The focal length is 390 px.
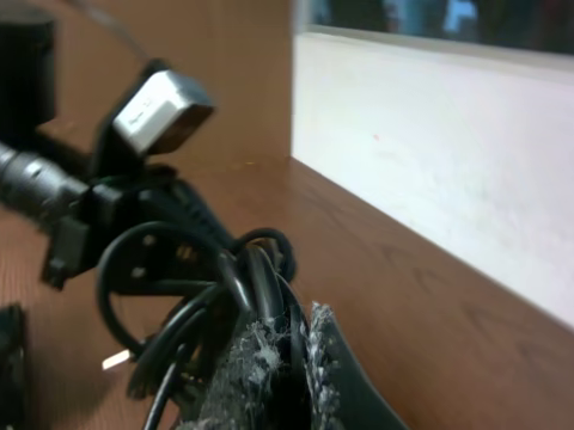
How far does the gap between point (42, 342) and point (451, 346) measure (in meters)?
0.615

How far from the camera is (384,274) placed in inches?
28.57

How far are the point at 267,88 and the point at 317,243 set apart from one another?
48.8 cm

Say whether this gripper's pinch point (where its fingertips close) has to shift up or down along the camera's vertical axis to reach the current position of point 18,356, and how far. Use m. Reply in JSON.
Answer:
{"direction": "down", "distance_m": 0.160}

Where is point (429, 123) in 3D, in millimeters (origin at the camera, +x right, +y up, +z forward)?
(277, 178, 755)

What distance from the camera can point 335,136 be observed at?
1.017 metres

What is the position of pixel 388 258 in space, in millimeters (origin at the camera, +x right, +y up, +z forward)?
(198, -86, 767)

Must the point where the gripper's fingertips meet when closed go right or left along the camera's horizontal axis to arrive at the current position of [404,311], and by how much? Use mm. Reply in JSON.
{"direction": "right", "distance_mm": 196}

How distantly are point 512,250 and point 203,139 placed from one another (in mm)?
765

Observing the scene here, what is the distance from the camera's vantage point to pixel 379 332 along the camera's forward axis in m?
0.600

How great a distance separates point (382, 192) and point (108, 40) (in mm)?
698

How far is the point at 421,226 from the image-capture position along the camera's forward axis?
83.2 centimetres

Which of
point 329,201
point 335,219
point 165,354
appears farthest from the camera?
point 329,201

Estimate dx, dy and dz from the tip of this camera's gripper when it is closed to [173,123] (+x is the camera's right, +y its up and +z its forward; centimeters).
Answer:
(-5.8, 8.3, 10.8)

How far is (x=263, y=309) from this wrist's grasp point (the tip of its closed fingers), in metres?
0.012

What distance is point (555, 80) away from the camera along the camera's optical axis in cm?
55.5

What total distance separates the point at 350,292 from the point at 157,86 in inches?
21.77

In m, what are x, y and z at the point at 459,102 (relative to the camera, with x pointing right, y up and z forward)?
(0.306, 0.201, 0.690)

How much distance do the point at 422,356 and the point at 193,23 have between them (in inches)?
33.05

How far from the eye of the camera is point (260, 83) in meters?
1.041

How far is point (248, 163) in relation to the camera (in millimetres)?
1146

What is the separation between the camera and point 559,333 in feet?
1.970

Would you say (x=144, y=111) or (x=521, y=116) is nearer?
(x=144, y=111)

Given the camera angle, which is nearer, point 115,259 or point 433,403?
point 115,259

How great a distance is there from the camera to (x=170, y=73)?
0.202m

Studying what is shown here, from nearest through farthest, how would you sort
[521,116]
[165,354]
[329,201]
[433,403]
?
1. [165,354]
2. [433,403]
3. [521,116]
4. [329,201]

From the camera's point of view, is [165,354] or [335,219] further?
[335,219]
